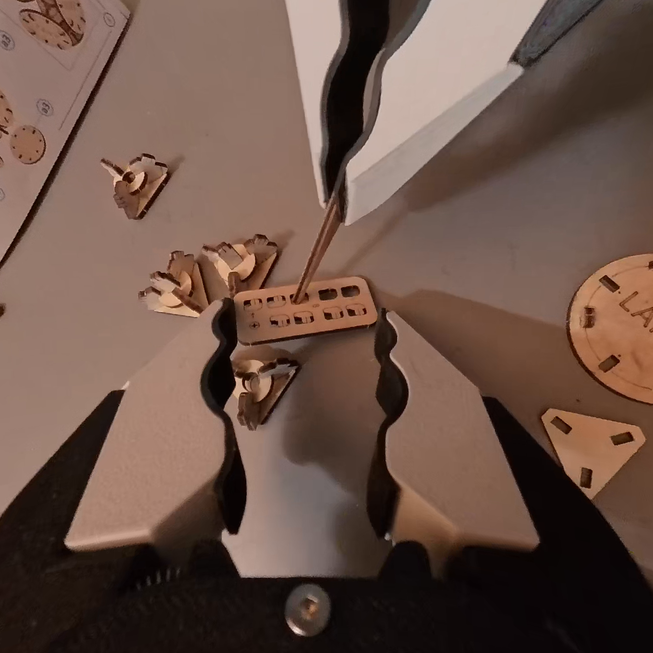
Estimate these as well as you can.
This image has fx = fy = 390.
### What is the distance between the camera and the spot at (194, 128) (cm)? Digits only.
20.4

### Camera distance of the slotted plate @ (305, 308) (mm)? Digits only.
150

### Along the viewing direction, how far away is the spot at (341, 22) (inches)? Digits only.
3.3

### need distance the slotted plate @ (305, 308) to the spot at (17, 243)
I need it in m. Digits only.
0.175

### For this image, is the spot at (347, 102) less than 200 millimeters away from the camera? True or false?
True.

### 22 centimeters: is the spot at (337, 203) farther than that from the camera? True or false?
False.

